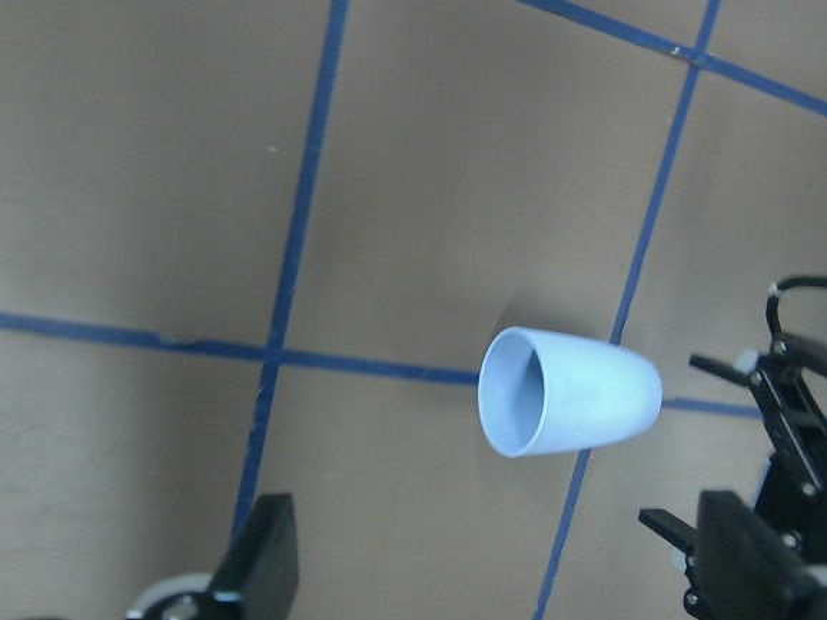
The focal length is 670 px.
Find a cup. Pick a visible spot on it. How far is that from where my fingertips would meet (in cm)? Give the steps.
Where the fingertips would meet: at (494, 503), depth ≈ 15.9 cm
Cup: at (557, 393), depth ≈ 39.2 cm
Forward = object depth − fingertip depth = 39.2 − 15.9 = 23.3 cm
Right of the fingertips ≈ 5.3 cm
Down from the fingertips ≈ -0.8 cm
Total distance = √(forward² + right² + down²) = √(23.3² + 5.3² + (-0.8)²) = 23.9 cm
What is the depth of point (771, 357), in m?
0.362
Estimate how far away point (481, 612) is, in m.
0.506
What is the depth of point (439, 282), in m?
0.428
